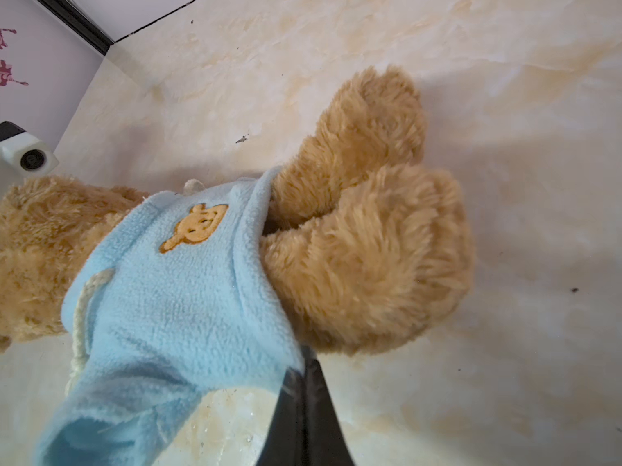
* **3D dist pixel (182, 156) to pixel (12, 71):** 544 mm
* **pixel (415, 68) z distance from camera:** 209 mm
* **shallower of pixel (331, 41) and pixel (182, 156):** pixel (331, 41)
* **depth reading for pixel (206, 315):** 108 mm
